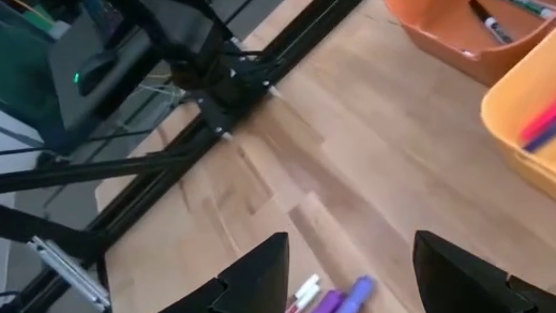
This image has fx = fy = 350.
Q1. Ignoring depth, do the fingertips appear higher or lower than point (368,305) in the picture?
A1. higher

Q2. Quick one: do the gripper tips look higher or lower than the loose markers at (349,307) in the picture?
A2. higher

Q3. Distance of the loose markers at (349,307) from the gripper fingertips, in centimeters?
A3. 25.3

